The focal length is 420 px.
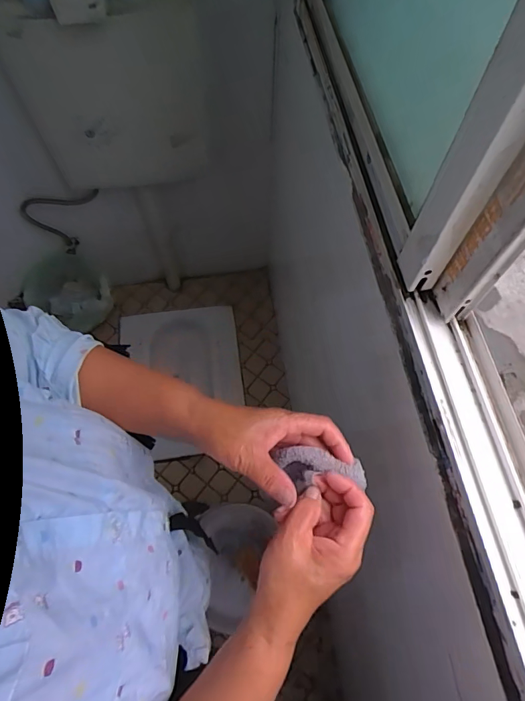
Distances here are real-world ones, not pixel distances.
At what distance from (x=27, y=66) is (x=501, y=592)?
3.760 feet

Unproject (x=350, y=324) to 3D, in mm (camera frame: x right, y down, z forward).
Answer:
(316, -95, 1517)

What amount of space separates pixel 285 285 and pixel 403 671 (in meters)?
1.208

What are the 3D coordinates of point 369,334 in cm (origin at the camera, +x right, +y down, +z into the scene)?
(38.0, -5.6, 149.2)

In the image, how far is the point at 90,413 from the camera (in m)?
0.385

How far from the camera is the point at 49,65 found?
864 millimetres

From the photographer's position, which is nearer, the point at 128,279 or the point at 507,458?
the point at 507,458

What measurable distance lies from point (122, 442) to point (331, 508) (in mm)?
208

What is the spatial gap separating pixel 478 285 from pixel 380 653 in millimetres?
1117

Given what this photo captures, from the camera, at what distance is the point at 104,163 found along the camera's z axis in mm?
1097

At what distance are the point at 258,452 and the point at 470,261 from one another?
0.259 metres

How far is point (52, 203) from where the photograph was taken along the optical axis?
1.201 meters

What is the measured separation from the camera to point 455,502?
1.277 ft

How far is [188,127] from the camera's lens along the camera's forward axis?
1075 millimetres

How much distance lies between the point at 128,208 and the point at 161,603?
116.3cm

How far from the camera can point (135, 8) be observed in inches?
32.37

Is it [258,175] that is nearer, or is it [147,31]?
[147,31]

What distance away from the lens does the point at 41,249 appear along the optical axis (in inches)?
52.79

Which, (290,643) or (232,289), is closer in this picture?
(290,643)

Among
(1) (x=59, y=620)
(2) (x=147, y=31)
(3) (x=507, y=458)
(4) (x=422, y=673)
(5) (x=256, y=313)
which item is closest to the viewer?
(1) (x=59, y=620)

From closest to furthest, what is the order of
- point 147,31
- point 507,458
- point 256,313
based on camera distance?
point 507,458 < point 147,31 < point 256,313

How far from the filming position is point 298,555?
0.336m

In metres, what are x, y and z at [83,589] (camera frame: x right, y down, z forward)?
(-0.117, 0.156, 0.276)
